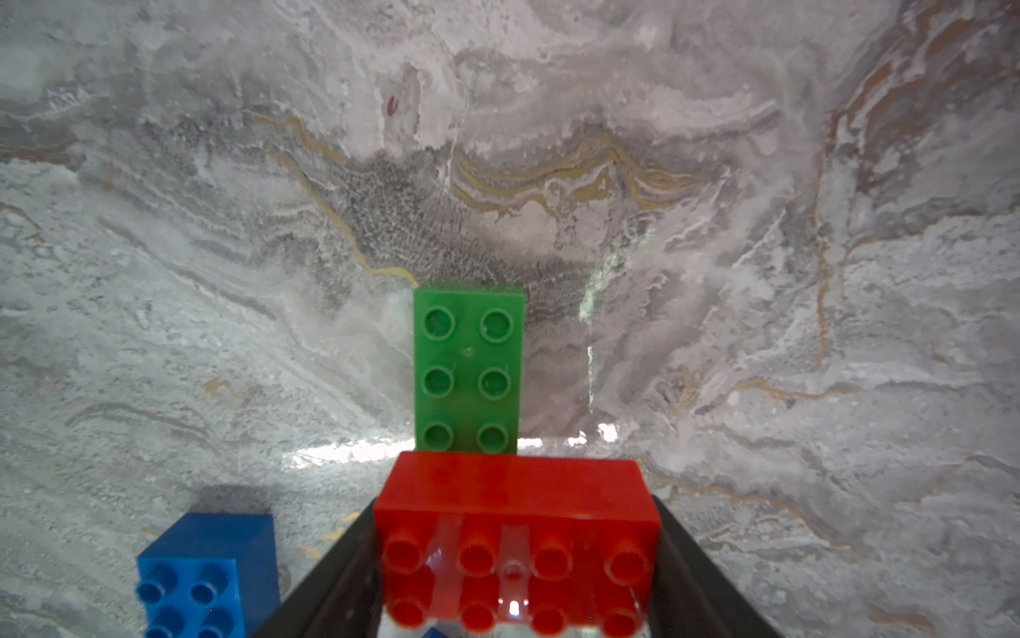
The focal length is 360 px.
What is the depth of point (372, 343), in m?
0.12
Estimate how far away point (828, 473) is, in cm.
13.7
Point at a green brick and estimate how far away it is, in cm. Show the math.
Pixel: (469, 364)
Endpoints: (414, 367), (521, 371)
Size in pixels = sqrt((521 - 414)^2 + (371 - 367)^2) = 107 px
Real size ≈ 3.1 cm
Depth = focal length * real size / size in pixels = 360 * 3.1 / 107 = 10.4 cm
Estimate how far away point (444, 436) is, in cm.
10.5
